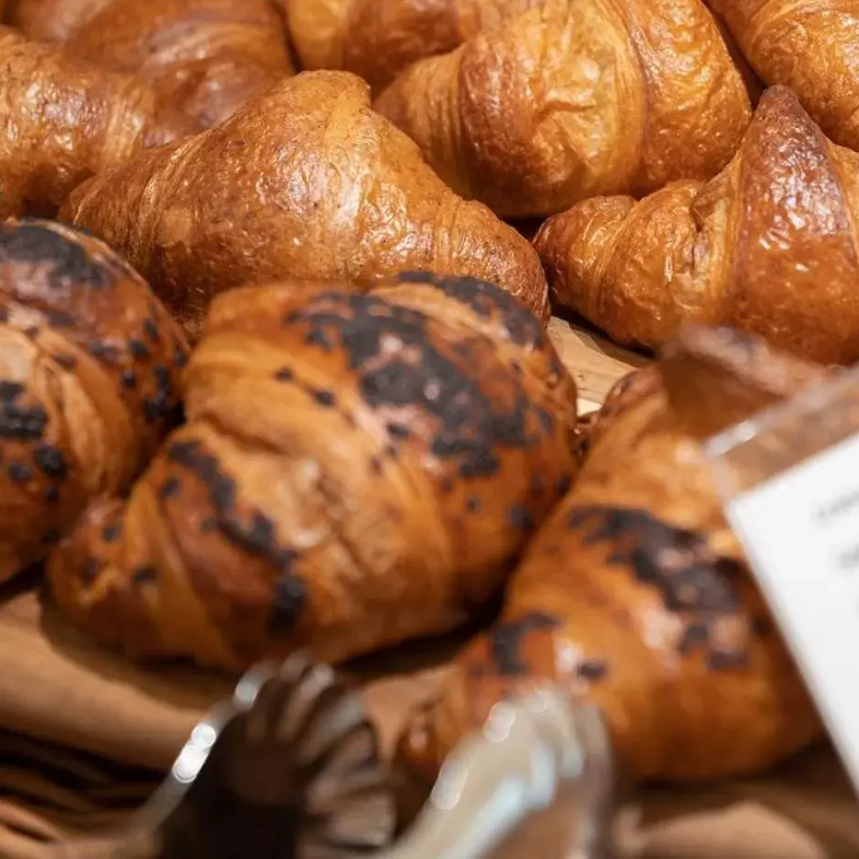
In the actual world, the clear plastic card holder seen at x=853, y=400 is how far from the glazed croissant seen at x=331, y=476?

about 11.4cm

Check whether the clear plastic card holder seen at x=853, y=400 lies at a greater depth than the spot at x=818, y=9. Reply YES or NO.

NO

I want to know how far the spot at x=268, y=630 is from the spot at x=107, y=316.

about 8.7cm

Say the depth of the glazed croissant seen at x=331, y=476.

about 51.2cm

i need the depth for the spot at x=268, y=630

about 52.0cm

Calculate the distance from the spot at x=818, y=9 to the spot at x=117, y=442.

about 23.0cm

